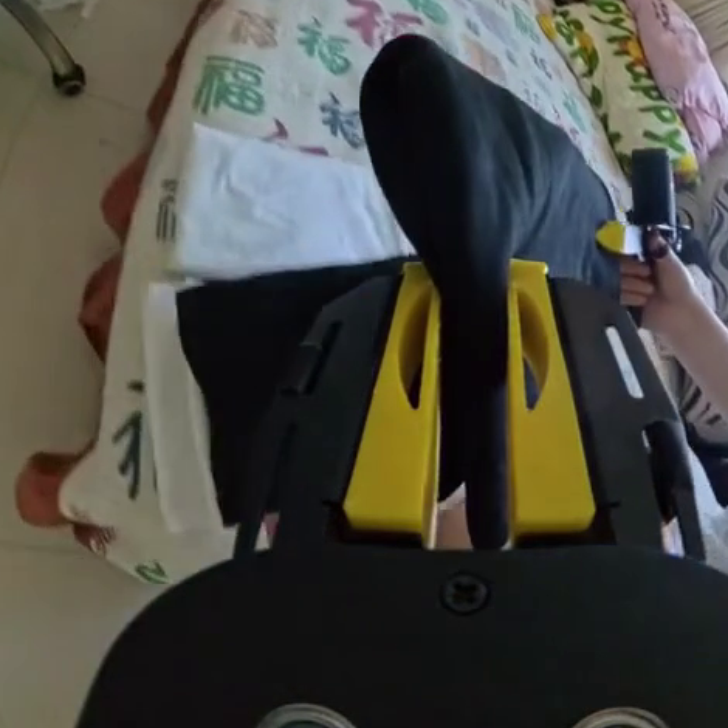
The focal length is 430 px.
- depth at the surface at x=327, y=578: 0.06 m
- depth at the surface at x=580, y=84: 1.55 m
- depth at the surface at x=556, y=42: 1.47 m
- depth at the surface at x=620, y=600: 0.05 m
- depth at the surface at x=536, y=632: 0.05 m
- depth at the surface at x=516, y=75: 1.21 m
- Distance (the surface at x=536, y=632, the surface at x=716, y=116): 2.55 m
